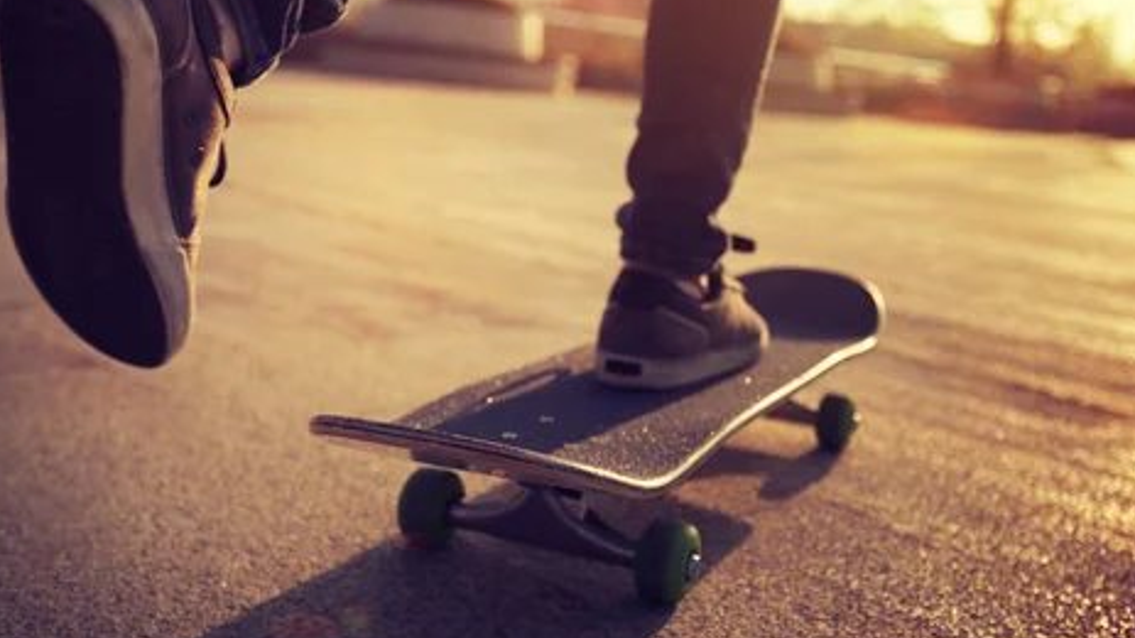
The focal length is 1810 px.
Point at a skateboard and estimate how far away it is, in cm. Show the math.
Location: (618, 435)
Opposite edges: (398, 509), (873, 347)
Apparent size = sqrt((873 - 398)^2 + (509 - 347)^2) = 502 px
Actual size: about 46.0 cm
Depth = focal length * actual size / apparent size = 1810 * 46.0 / 502 = 165.9 cm
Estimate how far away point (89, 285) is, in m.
1.490
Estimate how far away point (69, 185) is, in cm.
145.4
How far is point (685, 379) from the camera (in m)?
1.835
